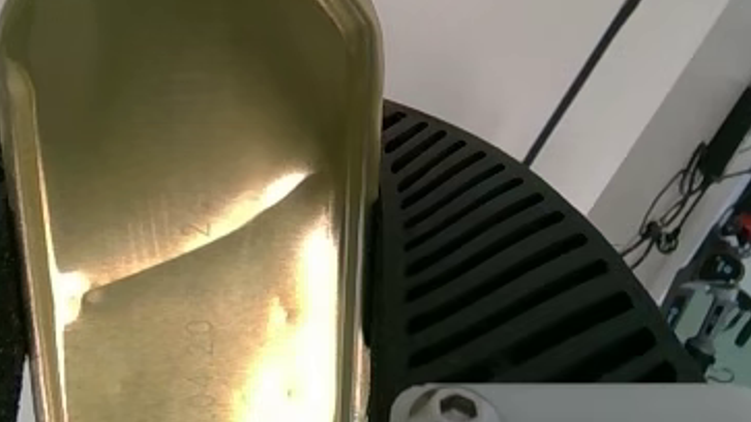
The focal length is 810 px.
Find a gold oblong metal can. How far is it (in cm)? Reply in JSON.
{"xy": [191, 40], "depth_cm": 9.9}
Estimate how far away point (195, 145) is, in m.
0.103
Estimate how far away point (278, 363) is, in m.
0.114
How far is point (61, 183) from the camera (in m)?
0.104
